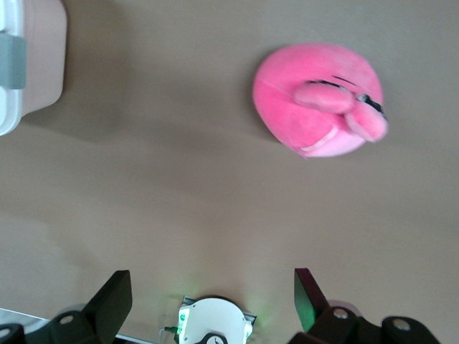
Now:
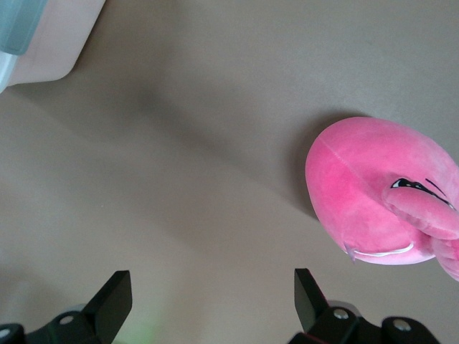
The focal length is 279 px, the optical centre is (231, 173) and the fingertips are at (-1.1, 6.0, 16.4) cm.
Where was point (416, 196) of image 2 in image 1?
[311, 88]
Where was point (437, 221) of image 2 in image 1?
[324, 99]
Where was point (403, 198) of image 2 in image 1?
[303, 92]
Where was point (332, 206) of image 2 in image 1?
[276, 122]
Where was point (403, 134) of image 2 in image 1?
[309, 49]
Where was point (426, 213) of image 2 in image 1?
[317, 97]
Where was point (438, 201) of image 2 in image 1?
[326, 86]
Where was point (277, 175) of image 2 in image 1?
[241, 117]
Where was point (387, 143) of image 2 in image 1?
[297, 59]
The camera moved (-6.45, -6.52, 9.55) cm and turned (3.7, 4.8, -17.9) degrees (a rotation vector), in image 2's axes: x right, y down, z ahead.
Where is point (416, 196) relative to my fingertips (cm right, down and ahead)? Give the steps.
Same point in image 1: (311, 88)
Lens distortion: small
Corrected for the turn = (311, 88) rotated by (-3.7, -4.8, 17.9) degrees = (304, 133)
Parallax in x = 304 - 416 = -112 px
Pixels from centre = 304 - 231 = 73 px
Depth = (focal length * move right - pixels from centre * move ahead) / parallax = (279 * (-6.45) - 73 * 9.55) / (-112) = (-1799.55 - 697.15) / (-112) = -2496.7 / (-112) = 22.3 cm
Right of the camera ~ 15.0 cm
Down from the camera ~ 1.9 cm
Offset = (right, down, depth) - fingertips = (15.0, 1.9, 22.3) - (-1.1, 6.0, 16.4) = (16.1, -4.1, 5.9) cm
Between the fingers? no
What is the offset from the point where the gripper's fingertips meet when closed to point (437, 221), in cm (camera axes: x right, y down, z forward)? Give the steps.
Same point in image 1: (324, 99)
Lens distortion: small
Corrected for the turn = (324, 99) rotated by (-3.7, -4.8, 17.9) degrees = (313, 147)
Parallax in x = 313 - 437 = -124 px
Pixels from centre = 313 - 231 = 82 px
Depth = (focal length * move right - pixels from centre * move ahead) / parallax = (279 * (-6.45) - 82 * 9.55) / (-124) = (-1799.55 - 783.1) / (-124) = -2582.65 / (-124) = 20.8 cm
Right of the camera ~ 15.6 cm
Down from the camera ~ 3.7 cm
Offset = (right, down, depth) - fingertips = (15.6, 3.7, 20.8) - (-1.1, 6.0, 16.4) = (16.7, -2.3, 4.4) cm
Between the fingers? no
